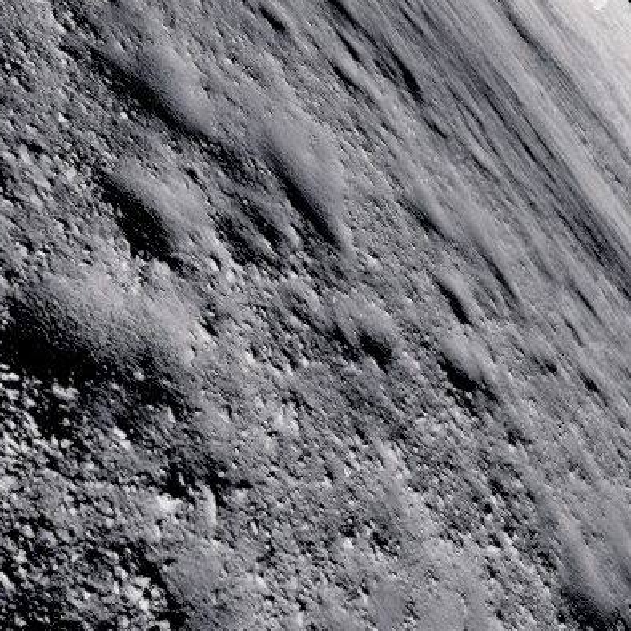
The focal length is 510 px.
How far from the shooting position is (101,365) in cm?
243

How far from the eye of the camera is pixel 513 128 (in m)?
14.0

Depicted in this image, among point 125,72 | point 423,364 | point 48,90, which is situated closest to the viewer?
point 48,90

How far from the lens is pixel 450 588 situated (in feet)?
12.9

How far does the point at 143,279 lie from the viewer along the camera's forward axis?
283 cm

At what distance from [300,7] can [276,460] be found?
6.16 m

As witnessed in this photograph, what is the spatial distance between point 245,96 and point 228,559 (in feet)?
12.4

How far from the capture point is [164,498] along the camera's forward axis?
2.46m

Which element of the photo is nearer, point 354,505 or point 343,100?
point 354,505

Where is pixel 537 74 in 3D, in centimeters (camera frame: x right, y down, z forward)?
(1052, -1169, 2529)

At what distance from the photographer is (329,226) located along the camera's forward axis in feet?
15.5

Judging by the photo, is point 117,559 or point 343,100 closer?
point 117,559

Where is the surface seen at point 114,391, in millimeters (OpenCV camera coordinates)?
(-984, 368, 2439)

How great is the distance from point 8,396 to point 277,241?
7.92 feet

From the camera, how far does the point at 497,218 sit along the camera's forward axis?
903cm

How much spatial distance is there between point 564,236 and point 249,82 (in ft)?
31.9

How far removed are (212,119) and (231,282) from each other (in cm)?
154

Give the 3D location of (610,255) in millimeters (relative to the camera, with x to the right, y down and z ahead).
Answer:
(8067, -1796, 15618)

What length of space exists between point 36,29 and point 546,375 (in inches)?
276

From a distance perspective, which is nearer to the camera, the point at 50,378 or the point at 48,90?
the point at 50,378

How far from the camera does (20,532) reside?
192 centimetres

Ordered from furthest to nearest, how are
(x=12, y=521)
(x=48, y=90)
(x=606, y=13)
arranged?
(x=606, y=13), (x=48, y=90), (x=12, y=521)

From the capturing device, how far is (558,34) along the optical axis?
168ft
